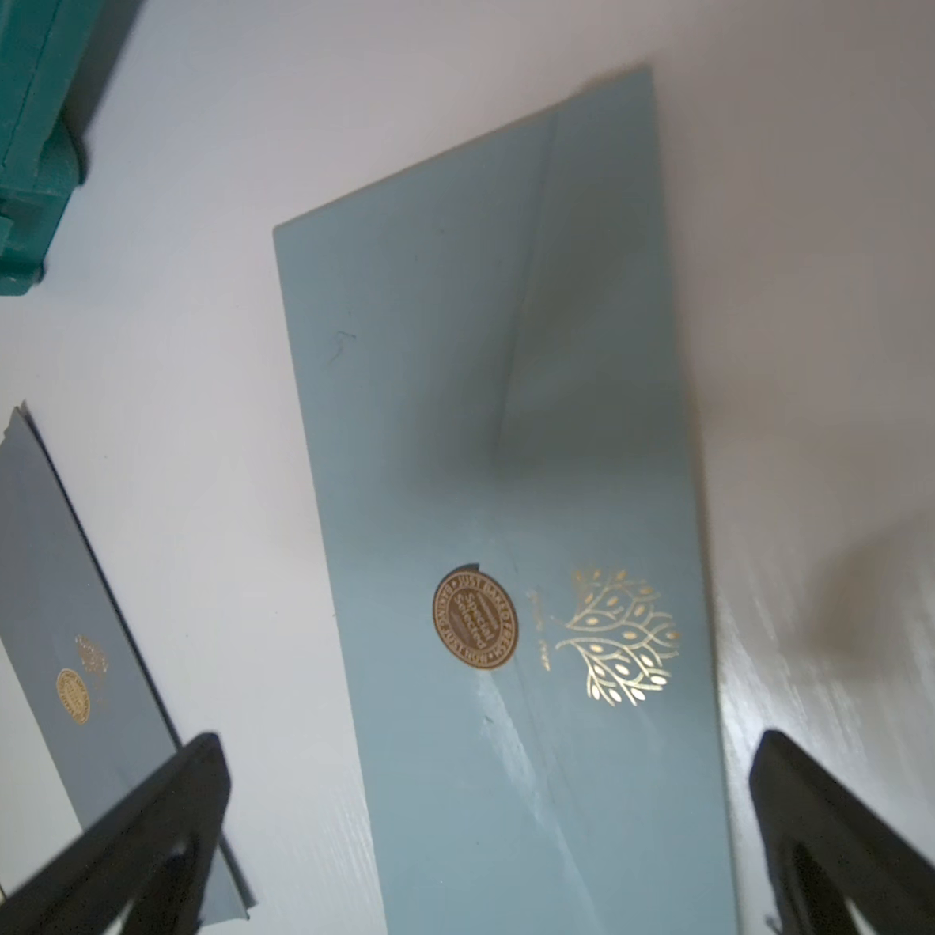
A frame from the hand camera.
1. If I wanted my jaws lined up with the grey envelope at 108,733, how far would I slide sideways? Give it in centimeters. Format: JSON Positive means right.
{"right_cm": -17.3}
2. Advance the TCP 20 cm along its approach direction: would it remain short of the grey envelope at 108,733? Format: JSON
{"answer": false}
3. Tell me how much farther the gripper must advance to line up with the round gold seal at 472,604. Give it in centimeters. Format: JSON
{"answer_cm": 5.3}
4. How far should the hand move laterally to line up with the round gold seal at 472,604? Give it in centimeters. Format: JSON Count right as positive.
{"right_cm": -0.4}
